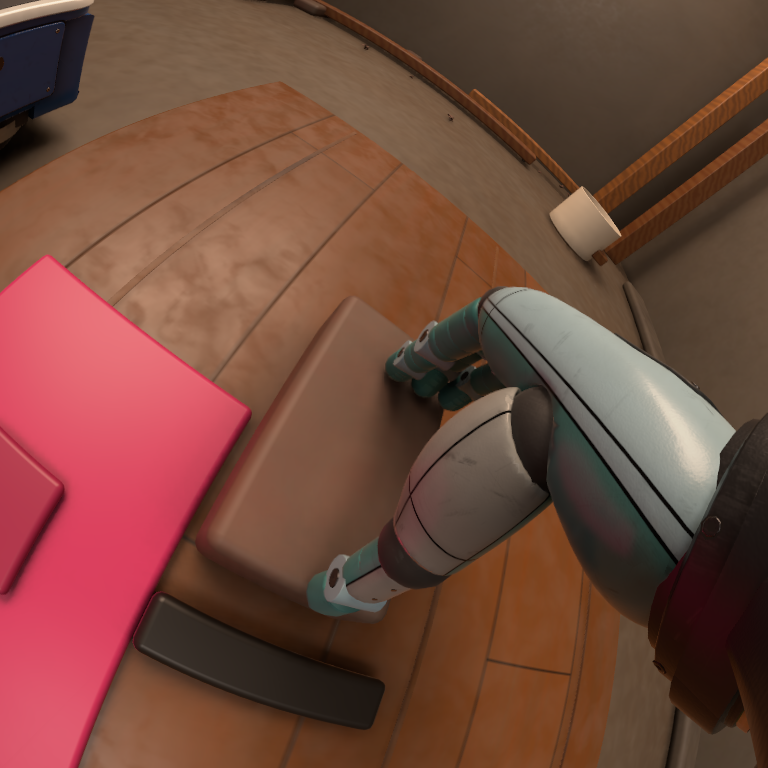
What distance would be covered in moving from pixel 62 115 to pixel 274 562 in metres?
0.568

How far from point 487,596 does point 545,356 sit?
0.265 meters

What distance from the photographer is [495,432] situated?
0.086m

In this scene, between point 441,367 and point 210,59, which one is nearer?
point 441,367

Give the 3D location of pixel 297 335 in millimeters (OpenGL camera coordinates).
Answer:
(-66, 37, -288)

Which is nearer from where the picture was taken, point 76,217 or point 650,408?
point 650,408

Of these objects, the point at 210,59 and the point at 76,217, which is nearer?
the point at 76,217

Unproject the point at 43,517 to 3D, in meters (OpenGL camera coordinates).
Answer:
(-0.163, -0.064, -0.126)

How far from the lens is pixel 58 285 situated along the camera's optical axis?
0.179 metres

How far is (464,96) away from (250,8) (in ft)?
3.116

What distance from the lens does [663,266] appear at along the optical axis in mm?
1566

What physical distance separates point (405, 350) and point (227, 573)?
16.1 centimetres

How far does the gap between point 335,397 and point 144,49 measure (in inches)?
30.75

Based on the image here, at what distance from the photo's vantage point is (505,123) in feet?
4.966

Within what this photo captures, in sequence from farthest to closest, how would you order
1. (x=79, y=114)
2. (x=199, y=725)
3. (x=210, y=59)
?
(x=210, y=59), (x=79, y=114), (x=199, y=725)

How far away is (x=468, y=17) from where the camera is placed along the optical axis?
1357 millimetres

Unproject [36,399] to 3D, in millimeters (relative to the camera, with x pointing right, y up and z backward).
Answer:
(-189, -8, -150)

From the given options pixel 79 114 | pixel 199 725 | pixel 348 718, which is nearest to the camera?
pixel 199 725

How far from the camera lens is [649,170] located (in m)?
1.467

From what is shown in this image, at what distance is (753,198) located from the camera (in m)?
1.115

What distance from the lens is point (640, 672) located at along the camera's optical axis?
0.438 m

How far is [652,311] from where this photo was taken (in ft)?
4.945

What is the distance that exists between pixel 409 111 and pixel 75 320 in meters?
1.093
